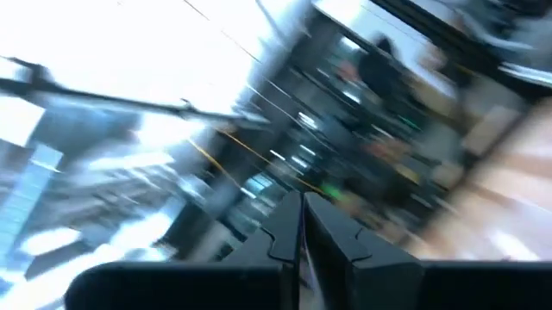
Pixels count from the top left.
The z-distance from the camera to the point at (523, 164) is 20.8 inches.
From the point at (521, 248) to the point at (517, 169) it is 8.3 inches.
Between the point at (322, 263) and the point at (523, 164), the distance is 25.3 inches.
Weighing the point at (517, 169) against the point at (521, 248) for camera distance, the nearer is the point at (521, 248).
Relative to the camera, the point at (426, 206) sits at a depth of 29.7 inches.
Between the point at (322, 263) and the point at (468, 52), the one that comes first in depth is the point at (322, 263).
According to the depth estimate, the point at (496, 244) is 17.6 inches from the camera.
